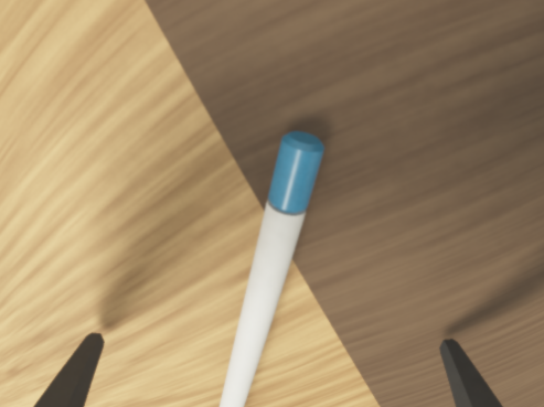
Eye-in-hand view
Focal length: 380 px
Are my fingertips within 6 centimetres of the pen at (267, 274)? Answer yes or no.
Yes.
